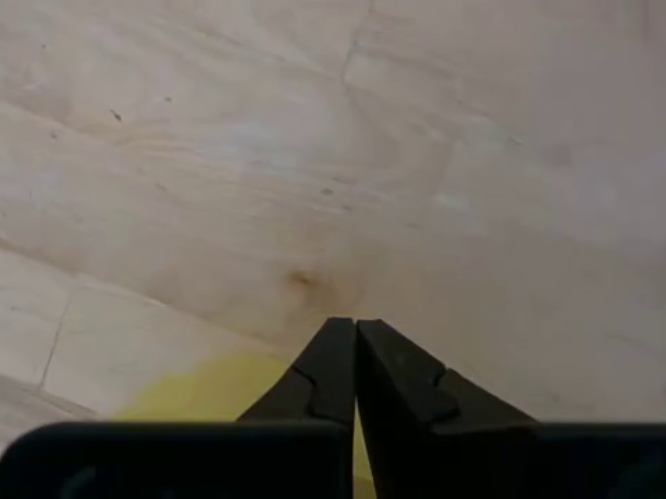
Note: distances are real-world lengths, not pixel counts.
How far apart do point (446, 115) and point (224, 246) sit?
8.6cm

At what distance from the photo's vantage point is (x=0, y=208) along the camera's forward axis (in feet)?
0.497

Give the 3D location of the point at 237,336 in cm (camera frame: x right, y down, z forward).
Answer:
(-3.3, 3.0, 15.4)

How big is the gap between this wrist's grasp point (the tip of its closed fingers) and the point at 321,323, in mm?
45

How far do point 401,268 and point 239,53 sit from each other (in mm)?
90

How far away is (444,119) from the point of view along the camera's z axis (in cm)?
14.8

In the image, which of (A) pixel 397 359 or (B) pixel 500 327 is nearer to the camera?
(A) pixel 397 359

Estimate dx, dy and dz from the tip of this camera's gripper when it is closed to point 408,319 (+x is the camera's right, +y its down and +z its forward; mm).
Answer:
(21, 5, 44)

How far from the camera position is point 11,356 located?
0.155m

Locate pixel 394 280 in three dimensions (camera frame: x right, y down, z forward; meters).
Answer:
(0.020, 0.011, 0.153)

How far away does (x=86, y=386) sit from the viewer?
15.6cm

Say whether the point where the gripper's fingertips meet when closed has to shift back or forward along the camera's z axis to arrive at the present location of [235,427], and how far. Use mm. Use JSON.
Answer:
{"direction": "back", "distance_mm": 75}

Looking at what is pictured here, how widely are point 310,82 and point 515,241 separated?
0.086 m

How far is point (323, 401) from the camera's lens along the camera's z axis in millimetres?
63

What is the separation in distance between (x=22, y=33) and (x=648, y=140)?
0.211 m

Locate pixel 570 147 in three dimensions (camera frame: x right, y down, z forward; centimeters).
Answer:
(7.7, -3.3, 14.9)

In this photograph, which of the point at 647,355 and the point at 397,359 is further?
the point at 647,355

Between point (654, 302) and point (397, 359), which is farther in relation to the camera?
point (654, 302)

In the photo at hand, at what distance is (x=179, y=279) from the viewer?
15.3 centimetres

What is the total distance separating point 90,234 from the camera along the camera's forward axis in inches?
5.98

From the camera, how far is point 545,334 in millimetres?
154

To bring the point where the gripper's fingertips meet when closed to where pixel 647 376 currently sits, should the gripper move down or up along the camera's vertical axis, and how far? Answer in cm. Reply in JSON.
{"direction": "down", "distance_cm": 2.3}

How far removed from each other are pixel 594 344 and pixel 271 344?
10.9cm

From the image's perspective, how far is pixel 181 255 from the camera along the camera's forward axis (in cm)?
15.2

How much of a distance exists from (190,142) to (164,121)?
0.038ft
